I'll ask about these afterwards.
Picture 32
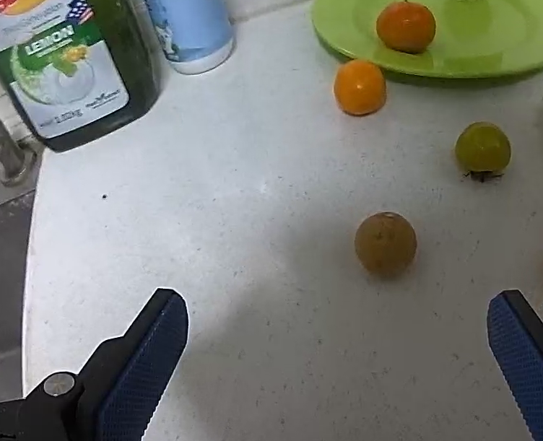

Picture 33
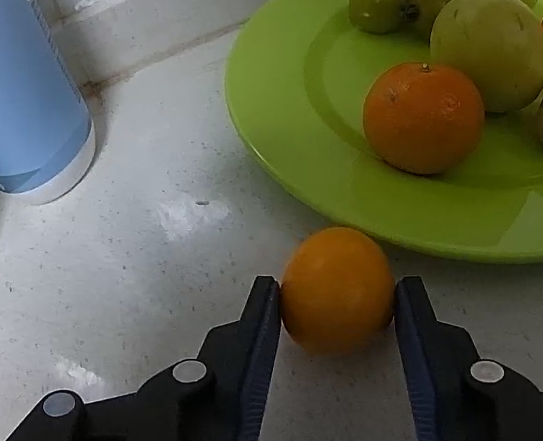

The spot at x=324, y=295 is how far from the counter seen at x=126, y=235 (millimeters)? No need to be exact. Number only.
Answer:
95
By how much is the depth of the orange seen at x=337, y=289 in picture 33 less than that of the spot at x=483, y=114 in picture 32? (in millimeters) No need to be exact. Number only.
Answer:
137
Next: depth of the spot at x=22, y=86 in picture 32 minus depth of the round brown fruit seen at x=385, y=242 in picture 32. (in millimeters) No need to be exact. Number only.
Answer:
86
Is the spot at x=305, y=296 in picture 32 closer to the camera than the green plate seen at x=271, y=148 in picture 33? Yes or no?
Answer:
no
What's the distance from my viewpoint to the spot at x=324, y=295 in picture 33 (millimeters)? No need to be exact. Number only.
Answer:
109
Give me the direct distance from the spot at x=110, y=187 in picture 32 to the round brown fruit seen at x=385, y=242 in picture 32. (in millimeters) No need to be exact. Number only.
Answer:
187
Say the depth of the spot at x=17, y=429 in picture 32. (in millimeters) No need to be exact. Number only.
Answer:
70
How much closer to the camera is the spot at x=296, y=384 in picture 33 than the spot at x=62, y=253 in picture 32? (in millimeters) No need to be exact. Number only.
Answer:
127
